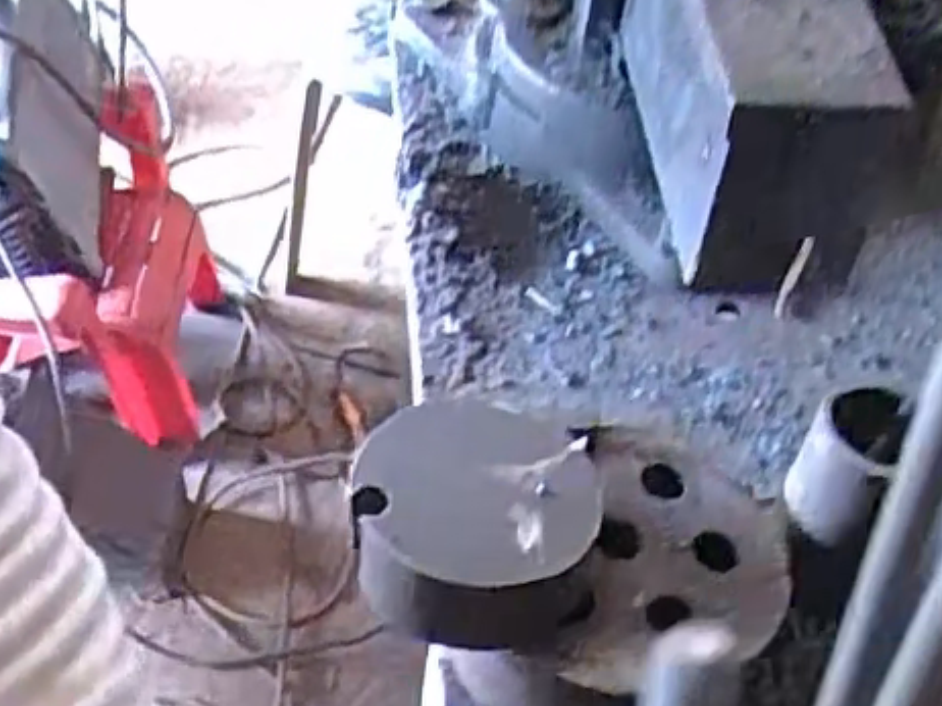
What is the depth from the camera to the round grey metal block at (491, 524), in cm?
34.7
